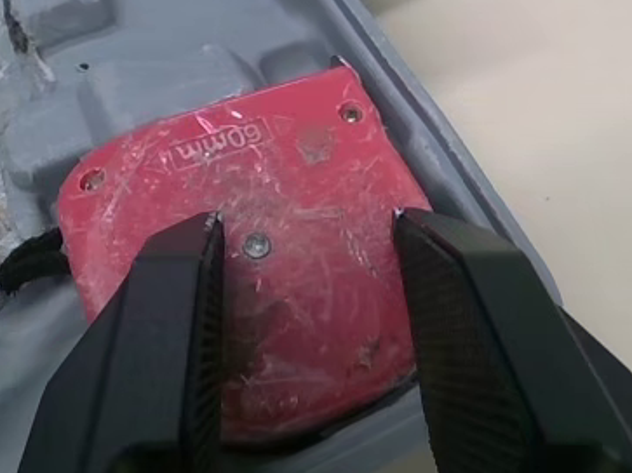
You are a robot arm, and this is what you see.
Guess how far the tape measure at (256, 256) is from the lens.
10.6 centimetres from the camera.
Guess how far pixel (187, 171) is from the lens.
11.2 centimetres from the camera.
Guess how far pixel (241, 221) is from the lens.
10.9 centimetres from the camera.
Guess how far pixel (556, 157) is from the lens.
14.5 centimetres from the camera.
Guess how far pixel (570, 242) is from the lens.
13.7 centimetres from the camera.
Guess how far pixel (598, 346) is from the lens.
7.3 centimetres from the camera.
